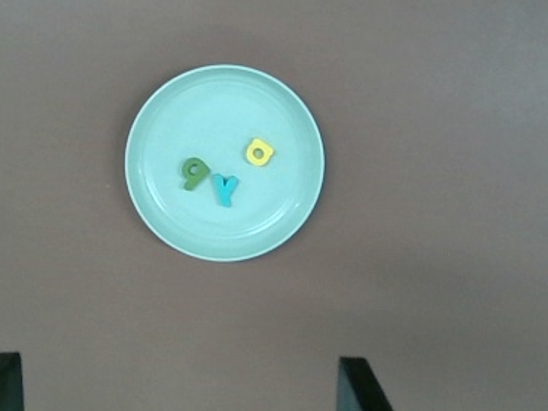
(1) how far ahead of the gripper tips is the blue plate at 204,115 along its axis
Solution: 0.431 metres
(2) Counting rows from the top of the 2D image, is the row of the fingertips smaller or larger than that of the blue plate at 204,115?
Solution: larger
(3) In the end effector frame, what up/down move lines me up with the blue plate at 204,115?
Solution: 0.059 metres up
